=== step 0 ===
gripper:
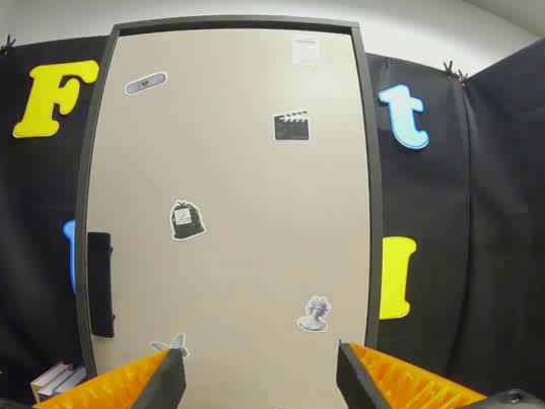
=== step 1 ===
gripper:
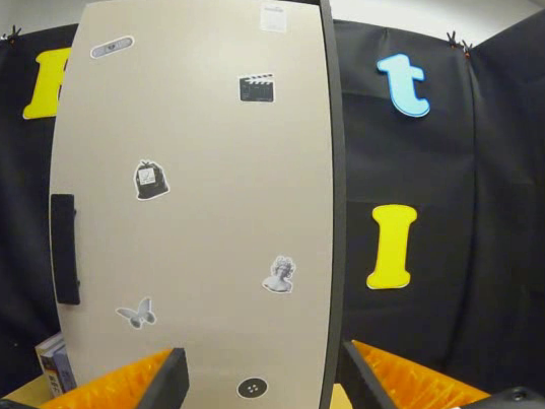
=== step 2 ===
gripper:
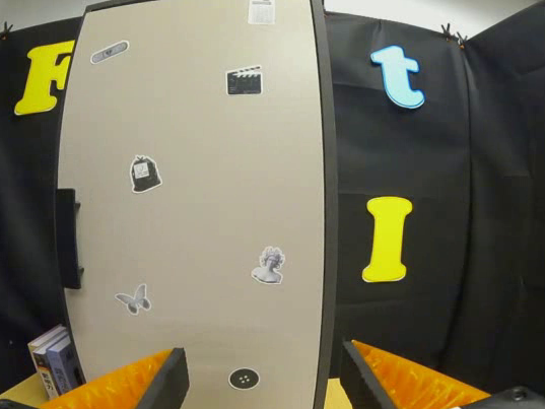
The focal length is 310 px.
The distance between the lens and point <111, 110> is 0.258 meters.
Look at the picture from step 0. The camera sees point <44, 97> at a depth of 0.632 meters.
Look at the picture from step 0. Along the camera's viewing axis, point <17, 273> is 0.583 meters out.
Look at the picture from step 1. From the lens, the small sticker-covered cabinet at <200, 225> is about 0.263 meters away.
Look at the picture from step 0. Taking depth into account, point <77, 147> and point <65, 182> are 0.111 meters apart.
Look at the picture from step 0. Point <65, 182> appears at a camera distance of 0.670 meters.
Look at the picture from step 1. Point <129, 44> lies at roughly 0.243 meters from the camera.
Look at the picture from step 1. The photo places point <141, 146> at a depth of 0.249 meters.
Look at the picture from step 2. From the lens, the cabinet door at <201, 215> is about 0.262 meters away.
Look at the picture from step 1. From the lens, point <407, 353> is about 0.802 meters away.
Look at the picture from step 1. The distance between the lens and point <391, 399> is 0.082 meters.
